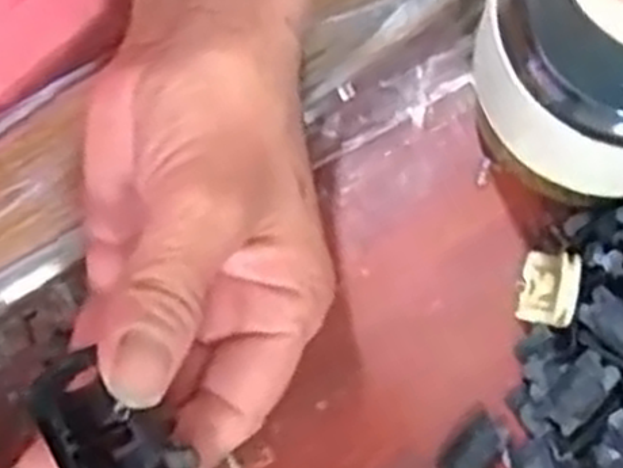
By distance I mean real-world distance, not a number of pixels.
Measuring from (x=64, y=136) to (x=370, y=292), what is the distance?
0.334 ft

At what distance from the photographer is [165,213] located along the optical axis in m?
0.240

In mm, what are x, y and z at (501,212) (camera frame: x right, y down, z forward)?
(60, -7, 319)

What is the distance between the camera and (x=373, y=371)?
313 mm

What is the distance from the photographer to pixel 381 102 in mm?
329

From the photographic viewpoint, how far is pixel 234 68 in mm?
256

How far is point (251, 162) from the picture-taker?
248mm

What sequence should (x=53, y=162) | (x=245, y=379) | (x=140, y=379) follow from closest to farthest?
(x=140, y=379), (x=245, y=379), (x=53, y=162)

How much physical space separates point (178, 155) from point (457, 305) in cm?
11.1

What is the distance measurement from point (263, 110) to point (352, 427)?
0.107 meters

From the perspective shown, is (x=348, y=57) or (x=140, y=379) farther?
(x=348, y=57)

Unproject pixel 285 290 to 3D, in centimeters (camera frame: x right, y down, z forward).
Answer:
(-0.6, 1.4, 25.8)

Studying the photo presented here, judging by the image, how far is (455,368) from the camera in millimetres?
310

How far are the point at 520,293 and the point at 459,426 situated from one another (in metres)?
0.044

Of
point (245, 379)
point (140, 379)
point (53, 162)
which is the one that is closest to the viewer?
point (140, 379)

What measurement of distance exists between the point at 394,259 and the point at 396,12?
0.076 m

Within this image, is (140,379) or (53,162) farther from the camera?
(53,162)

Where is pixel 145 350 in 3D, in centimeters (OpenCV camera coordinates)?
(-3.6, 2.5, 23.1)

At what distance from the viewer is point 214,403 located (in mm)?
254

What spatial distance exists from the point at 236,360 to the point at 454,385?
3.22 inches

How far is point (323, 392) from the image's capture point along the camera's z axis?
1.024ft

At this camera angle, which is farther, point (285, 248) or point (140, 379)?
point (285, 248)

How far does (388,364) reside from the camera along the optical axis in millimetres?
313
